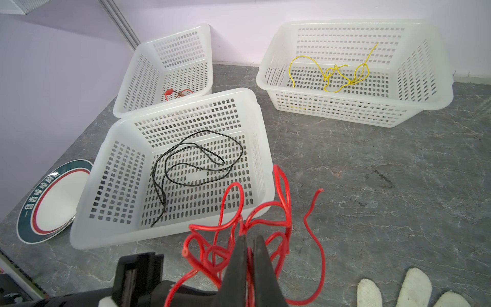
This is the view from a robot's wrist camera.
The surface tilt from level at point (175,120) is 78 degrees.
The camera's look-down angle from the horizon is 58 degrees.
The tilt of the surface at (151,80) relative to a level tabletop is 72 degrees.
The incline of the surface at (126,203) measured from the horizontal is 76 degrees.
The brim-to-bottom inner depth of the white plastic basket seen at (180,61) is 98 millimeters.
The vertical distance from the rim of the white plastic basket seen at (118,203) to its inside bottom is 100 millimeters.
